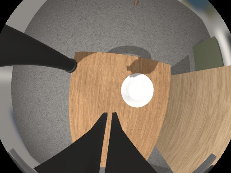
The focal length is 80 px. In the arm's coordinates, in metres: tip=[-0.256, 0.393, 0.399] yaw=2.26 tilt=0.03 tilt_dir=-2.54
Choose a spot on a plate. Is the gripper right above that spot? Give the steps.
Plate: at (137, 90)
Spot straight below the gripper: (113, 94)
Gap right in the picture ≈ 0.136 m
Gap up in the picture ≈ 0.016 m
Picture right, in the arm's axes = (cos(yaw), sin(yaw)) = (cos(2.26), sin(2.26)) = (-0.636, 0.772)
Picture up, in the arm's axes = (-sin(yaw), cos(yaw)) = (-0.772, -0.636)
Move = gap right · picture right + gap up · picture up = 0.136 · (-0.636, 0.772) + 0.016 · (-0.772, -0.636) = (-0.099, 0.095) m
Goal = tip + move = (-0.256, 0.393) + (-0.099, 0.095) = (-0.355, 0.488) m
Length of the move = √((-0.099)² + 0.095²) = 0.137 m
Lined up (within 0.02 m)? 0.137 ≥ 0.02, so no
